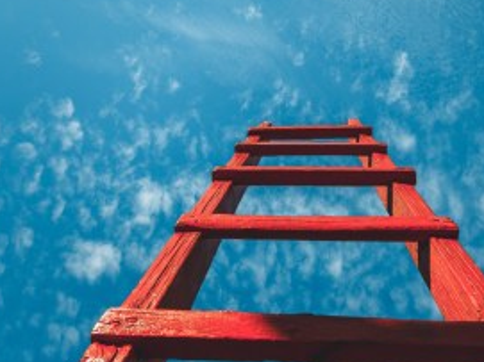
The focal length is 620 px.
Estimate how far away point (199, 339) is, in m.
0.861
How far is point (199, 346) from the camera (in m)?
0.869
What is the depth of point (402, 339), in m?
0.849
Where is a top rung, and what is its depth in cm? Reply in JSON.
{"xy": [309, 131], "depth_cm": 233.2}
